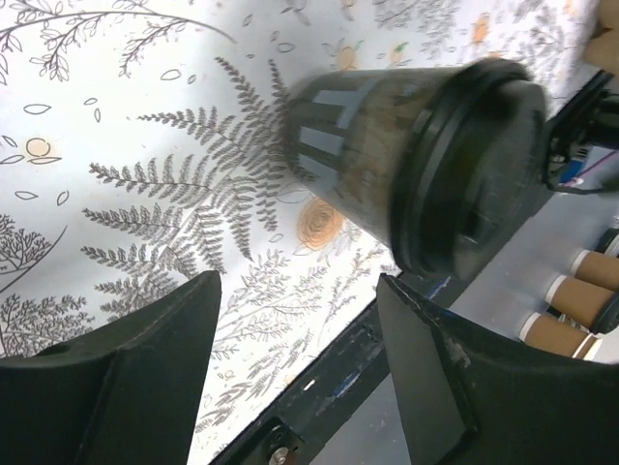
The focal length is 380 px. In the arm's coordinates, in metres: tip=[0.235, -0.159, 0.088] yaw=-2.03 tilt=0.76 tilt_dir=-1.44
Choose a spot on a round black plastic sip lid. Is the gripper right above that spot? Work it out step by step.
Round black plastic sip lid: pixel (476, 147)
Going straight down, the gripper lands at: (213, 218)
Offset right in the image ≈ 0.043 m
Offset up in the image ≈ 0.055 m
Image right, in the arm's axes = (cos(yaw), sin(yaw)) = (cos(-2.03), sin(-2.03)) = (-0.443, -0.896)
Image up, in the arm's axes = (-sin(yaw), cos(yaw)) = (0.896, -0.443)
Move = offset right × image right + offset up × image up = 0.043 × (-0.443, -0.896) + 0.055 × (0.896, -0.443) = (0.030, -0.063) m
Target = tip + move = (0.235, -0.159) + (0.030, -0.063) = (0.265, -0.222) m
Length of the move = √(0.030² + (-0.063)²) = 0.070 m
Lined up (within 0.02 m)? 0.070 ≥ 0.02, so no
